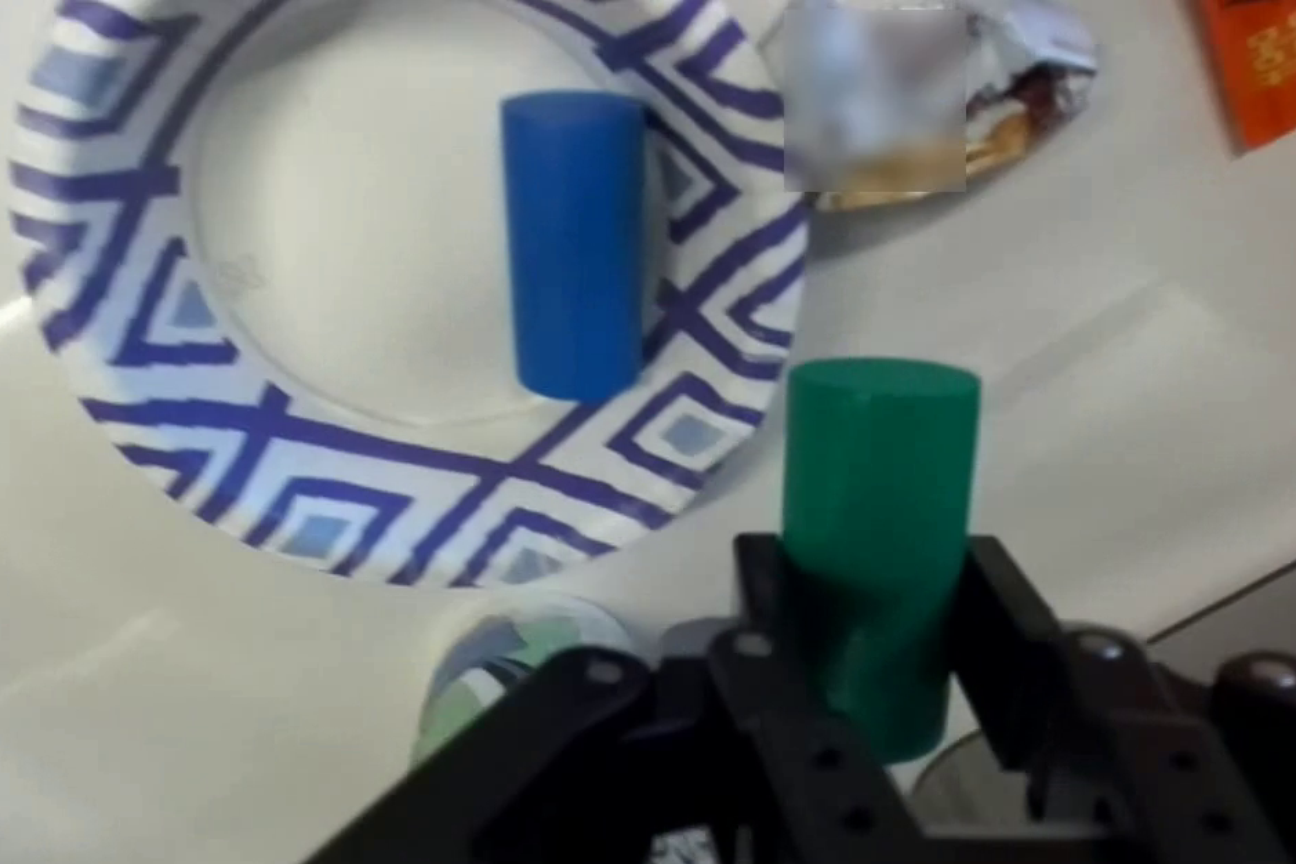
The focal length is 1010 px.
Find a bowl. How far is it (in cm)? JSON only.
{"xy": [384, 503], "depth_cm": 23.6}
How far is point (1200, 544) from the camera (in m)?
0.318
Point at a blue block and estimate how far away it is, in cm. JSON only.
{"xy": [572, 250], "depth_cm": 20.9}
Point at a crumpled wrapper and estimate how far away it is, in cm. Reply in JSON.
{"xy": [1033, 62], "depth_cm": 18.8}
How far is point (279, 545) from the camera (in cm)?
22.3
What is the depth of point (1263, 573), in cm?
33.0
